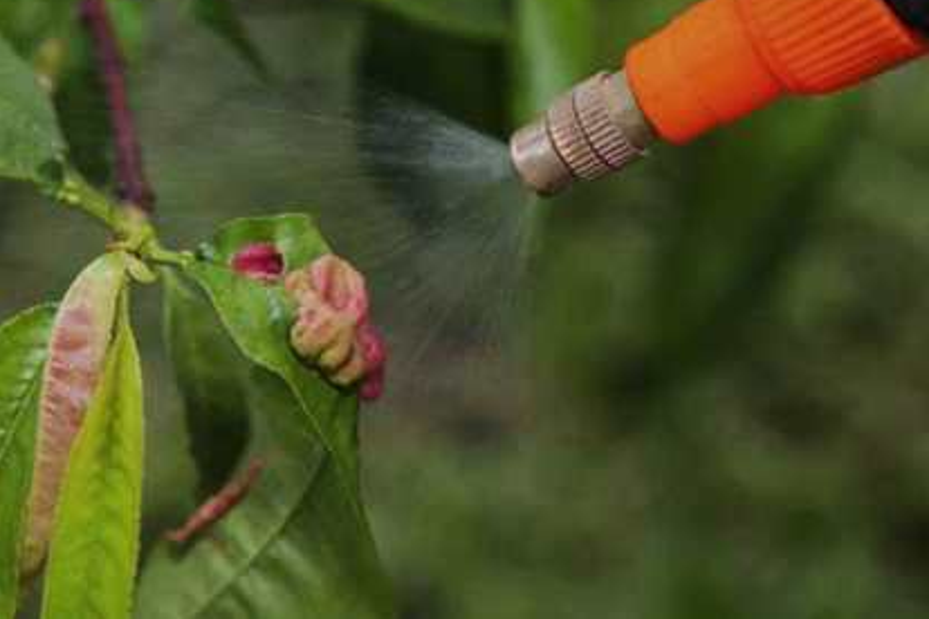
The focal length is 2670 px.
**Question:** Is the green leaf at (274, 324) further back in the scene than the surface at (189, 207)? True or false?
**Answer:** false

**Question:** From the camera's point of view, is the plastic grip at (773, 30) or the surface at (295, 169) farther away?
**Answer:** the surface at (295, 169)

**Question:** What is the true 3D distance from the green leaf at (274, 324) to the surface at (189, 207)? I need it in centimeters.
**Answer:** 7.6 centimeters

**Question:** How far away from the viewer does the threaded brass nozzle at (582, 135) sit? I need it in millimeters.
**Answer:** 426 millimeters

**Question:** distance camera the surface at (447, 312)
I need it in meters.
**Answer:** 0.487 meters

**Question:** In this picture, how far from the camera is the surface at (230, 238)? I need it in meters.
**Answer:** 0.418 meters

